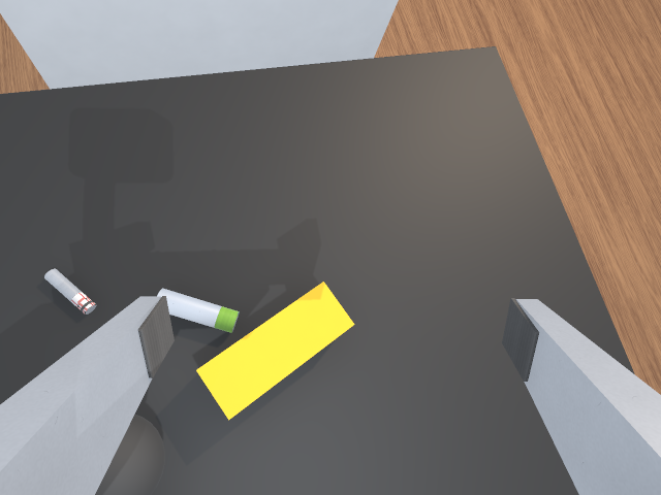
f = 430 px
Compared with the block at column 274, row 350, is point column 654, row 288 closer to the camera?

Nope.

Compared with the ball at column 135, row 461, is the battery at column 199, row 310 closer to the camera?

Nope.

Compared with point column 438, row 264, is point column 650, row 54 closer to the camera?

Nope.

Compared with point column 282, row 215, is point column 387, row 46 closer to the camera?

Nope.

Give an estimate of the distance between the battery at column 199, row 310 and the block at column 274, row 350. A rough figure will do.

It comes to 3 inches.

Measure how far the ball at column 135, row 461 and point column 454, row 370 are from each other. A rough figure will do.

The distance is about 10 inches.

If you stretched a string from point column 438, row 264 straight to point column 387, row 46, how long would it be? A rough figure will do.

Just about 60 inches.

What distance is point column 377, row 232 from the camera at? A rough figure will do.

It's 16 inches away.

